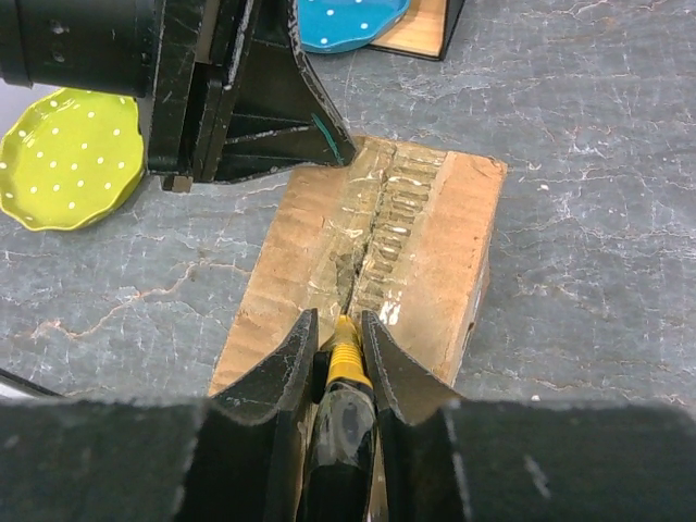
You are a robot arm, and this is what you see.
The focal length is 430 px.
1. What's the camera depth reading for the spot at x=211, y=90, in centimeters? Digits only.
13.9
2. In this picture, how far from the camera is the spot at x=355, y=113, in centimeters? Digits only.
47.7
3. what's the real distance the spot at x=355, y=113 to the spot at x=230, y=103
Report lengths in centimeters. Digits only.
35.5
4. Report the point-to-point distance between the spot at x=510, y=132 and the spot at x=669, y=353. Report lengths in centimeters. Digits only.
25.4
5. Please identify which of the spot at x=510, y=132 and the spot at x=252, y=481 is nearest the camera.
spot at x=252, y=481
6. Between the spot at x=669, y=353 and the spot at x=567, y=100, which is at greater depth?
spot at x=567, y=100
